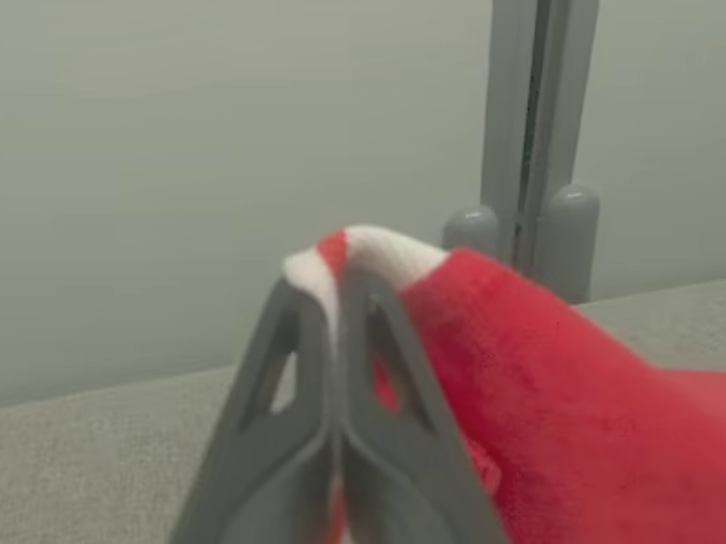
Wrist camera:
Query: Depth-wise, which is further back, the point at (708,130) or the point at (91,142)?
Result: Farther: the point at (708,130)
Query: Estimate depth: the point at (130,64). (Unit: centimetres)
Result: Around 49 cm.
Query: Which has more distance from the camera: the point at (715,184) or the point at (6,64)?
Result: Probably the point at (715,184).
